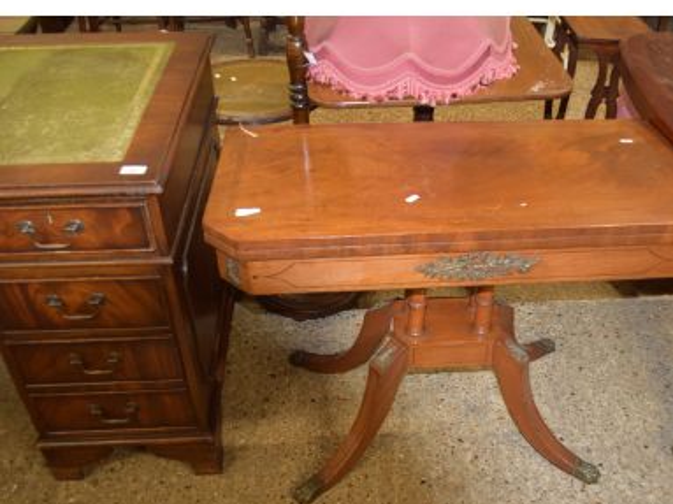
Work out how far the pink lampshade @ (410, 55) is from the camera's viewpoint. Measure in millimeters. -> About 2205 mm.
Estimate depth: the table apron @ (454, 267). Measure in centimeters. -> About 180.5 cm.
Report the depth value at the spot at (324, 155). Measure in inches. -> About 77.2 in.
